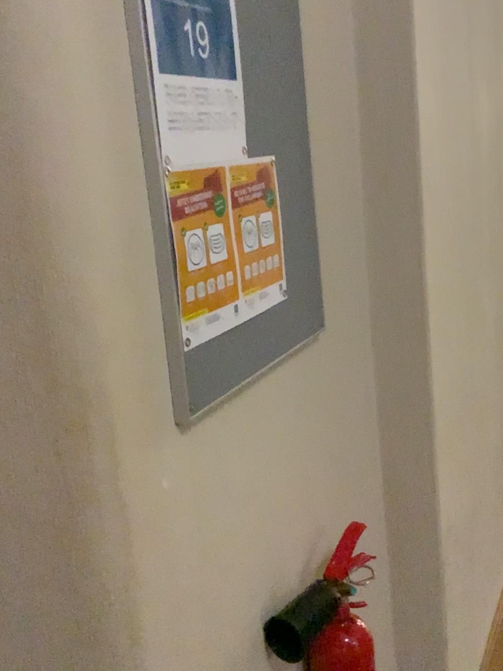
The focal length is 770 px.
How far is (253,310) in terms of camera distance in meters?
1.05

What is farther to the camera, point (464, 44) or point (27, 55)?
point (464, 44)

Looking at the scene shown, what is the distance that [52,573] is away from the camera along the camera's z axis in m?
0.83

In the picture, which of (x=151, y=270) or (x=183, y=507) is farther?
(x=183, y=507)

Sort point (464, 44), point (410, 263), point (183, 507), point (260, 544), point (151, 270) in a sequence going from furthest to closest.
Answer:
point (464, 44), point (410, 263), point (260, 544), point (183, 507), point (151, 270)

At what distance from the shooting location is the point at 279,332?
1122mm

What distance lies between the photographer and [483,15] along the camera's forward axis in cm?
211

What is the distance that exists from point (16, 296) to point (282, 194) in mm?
498

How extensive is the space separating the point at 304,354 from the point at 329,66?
50cm

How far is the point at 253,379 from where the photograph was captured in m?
1.10

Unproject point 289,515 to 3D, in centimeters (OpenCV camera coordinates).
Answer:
(6, 28, 123)

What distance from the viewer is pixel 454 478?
5.58 feet

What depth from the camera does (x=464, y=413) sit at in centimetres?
198

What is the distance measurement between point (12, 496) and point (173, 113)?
1.48ft

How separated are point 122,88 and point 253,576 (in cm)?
69

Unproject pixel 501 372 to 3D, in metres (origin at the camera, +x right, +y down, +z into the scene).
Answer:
(0.71, 0.11, 2.20)

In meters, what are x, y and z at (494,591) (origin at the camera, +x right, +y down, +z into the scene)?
(0.68, 0.72, 2.21)

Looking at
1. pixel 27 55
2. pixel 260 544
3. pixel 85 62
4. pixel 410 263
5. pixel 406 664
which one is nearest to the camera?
pixel 27 55

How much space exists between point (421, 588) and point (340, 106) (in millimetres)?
996

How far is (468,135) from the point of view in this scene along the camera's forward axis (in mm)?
1989

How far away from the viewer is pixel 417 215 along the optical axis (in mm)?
1484

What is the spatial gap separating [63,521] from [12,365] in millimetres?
172

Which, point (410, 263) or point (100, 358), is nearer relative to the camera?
point (100, 358)
